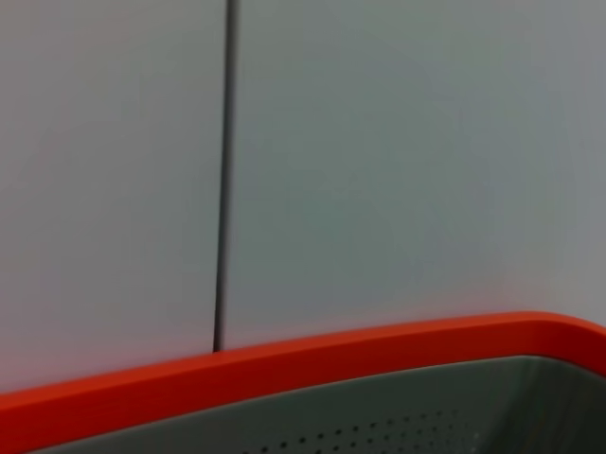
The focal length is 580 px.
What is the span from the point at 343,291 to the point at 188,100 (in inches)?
4.66

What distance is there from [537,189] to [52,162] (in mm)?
240

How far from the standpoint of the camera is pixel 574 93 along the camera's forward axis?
298mm

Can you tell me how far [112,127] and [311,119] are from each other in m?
0.080

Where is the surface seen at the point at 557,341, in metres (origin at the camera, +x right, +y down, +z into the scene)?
(0.144, 0.062, 0.323)

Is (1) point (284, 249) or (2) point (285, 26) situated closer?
(2) point (285, 26)

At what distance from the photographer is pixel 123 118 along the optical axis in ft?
0.686

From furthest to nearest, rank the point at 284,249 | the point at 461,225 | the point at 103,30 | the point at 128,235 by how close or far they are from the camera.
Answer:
1. the point at 461,225
2. the point at 284,249
3. the point at 128,235
4. the point at 103,30

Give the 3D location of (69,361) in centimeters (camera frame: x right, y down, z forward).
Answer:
(-9.1, 5.3, 23.3)

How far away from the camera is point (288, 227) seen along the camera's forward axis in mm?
253

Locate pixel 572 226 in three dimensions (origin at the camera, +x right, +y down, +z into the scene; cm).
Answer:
(15.8, -0.2, 33.4)

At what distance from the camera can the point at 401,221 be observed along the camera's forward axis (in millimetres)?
279

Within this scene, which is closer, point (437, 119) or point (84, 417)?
point (84, 417)

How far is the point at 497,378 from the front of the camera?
0.324 metres

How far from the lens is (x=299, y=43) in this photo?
227 millimetres

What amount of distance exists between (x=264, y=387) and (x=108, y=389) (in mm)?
70

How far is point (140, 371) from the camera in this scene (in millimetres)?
239

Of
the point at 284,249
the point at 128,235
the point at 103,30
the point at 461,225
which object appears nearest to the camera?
the point at 103,30

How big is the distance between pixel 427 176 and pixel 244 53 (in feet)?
0.356

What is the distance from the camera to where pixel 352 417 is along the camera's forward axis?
296 mm

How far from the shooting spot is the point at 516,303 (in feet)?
1.098

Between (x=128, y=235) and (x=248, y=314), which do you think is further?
(x=248, y=314)

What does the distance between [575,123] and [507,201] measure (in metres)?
0.054
